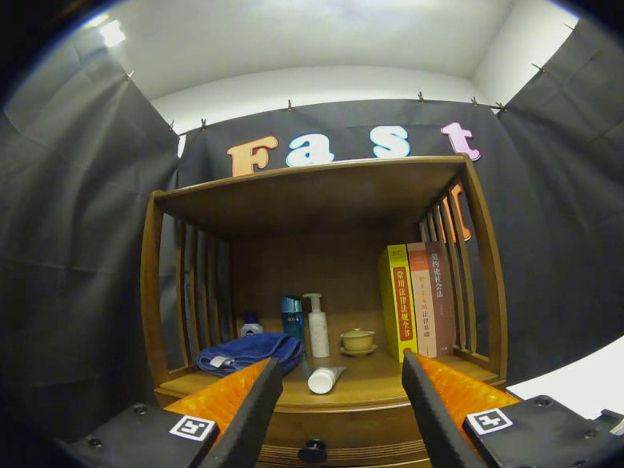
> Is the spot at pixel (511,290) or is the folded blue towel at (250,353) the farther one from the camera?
It would be the spot at pixel (511,290).
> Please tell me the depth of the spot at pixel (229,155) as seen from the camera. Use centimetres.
135.0cm.
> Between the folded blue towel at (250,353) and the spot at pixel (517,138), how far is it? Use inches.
Estimated: 70.5in.
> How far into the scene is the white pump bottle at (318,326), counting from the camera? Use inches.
Approximately 24.7in.
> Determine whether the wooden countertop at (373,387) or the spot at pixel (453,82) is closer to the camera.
The wooden countertop at (373,387), I think.
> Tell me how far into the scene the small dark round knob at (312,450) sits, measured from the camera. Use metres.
The depth is 0.249m.
